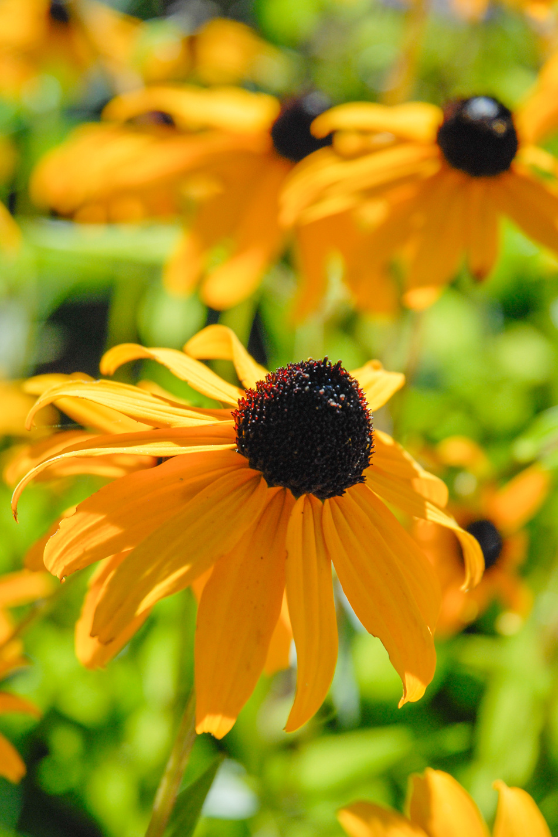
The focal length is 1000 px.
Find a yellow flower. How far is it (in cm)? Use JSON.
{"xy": [254, 520], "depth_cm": 13.3}
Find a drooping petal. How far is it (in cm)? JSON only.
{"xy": [240, 618], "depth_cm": 12.5}
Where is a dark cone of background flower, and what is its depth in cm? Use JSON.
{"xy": [477, 136], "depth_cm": 20.1}
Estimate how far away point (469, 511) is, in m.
0.233
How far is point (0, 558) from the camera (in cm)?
25.6
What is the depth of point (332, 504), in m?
0.140
